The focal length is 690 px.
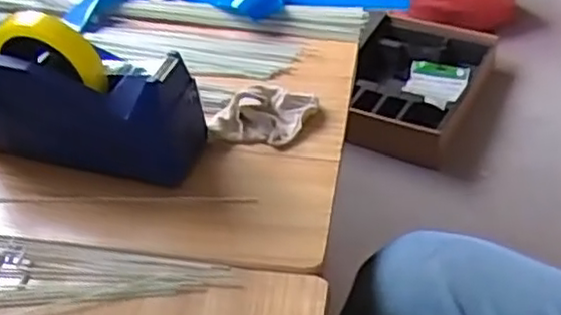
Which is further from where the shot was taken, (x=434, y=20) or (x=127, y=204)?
(x=434, y=20)

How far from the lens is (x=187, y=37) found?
717 mm

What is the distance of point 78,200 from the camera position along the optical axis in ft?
1.832

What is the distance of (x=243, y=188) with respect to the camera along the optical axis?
55.5cm

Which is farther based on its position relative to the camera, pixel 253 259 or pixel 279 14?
pixel 279 14

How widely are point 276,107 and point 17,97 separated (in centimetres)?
21.9

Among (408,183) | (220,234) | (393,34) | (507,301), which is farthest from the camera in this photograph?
(393,34)

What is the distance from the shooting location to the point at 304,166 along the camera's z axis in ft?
1.878

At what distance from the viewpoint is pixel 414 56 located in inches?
57.12

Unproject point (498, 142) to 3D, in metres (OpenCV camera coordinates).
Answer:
(0.406, -0.027, 1.299)

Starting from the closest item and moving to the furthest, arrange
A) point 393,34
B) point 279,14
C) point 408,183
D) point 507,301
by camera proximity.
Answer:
point 507,301 < point 279,14 < point 408,183 < point 393,34

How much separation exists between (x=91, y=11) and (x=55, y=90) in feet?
0.797

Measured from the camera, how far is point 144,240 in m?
0.524

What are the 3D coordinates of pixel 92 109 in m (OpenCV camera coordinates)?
(-0.150, -0.038, 0.543)

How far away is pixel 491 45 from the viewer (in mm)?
1461

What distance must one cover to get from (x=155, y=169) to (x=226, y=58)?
17.1cm

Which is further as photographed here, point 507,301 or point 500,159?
point 500,159

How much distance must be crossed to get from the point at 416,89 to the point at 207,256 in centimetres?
100.8

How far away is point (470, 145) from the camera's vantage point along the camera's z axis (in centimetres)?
125.9

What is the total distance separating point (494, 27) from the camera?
1.611 m

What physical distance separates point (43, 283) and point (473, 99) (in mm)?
980

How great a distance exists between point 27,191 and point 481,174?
90.9 centimetres

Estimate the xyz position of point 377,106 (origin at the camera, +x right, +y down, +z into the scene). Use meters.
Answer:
(0.184, -0.096, 1.310)
